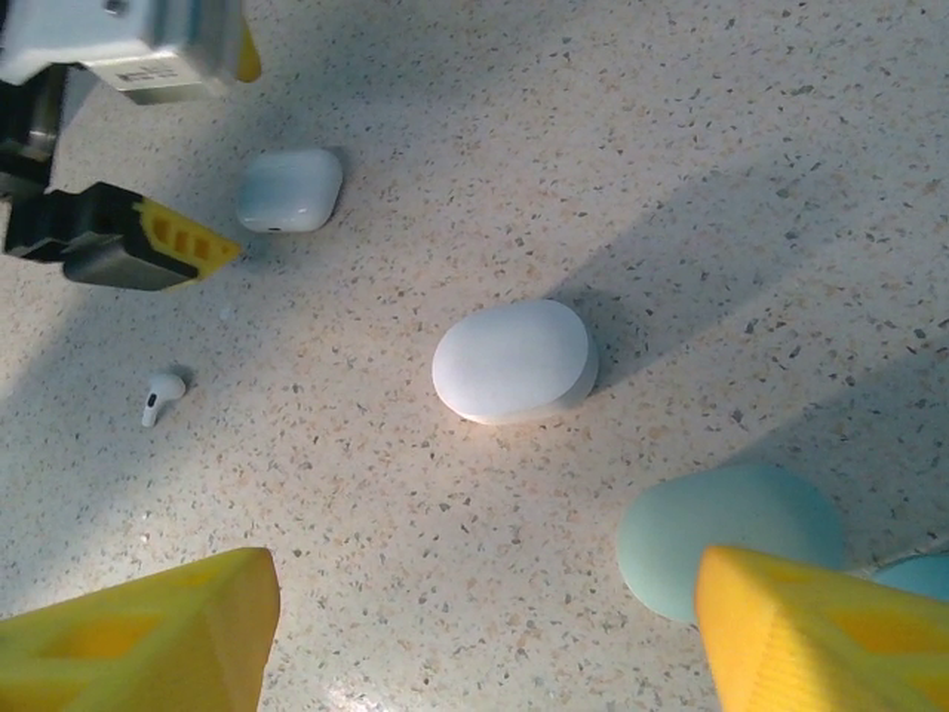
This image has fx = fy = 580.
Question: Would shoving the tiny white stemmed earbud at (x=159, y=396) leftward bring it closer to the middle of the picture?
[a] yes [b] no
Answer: b

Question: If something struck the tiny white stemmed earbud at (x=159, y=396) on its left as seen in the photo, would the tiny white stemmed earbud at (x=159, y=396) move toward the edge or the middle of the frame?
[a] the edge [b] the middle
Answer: b

